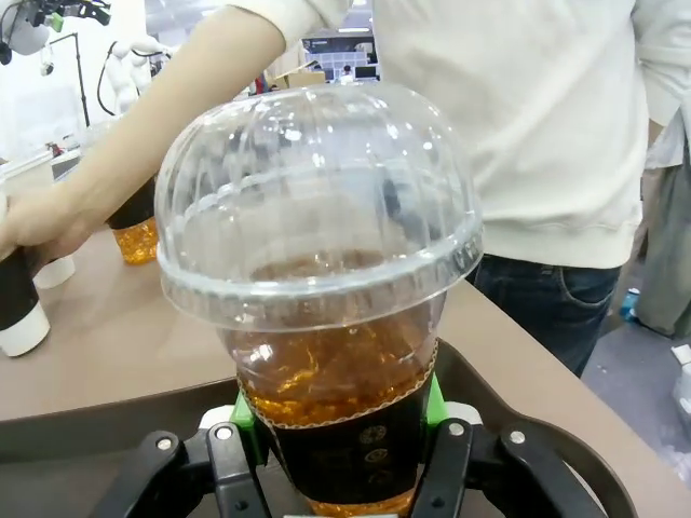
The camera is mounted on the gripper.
**Question:** Quick one: depth of the spot at (x=270, y=475)? Roughly is fine.
**Answer:** 0.19 m

**Question:** Check which of the spot at (x=164, y=99) and the dome-lidded cup at (x=325, y=216) is farther from the camera.
**Answer:** The spot at (x=164, y=99)

**Question:** Which is the more faraway one, the spot at (x=275, y=33) or the spot at (x=199, y=171)?
**Answer:** The spot at (x=275, y=33)

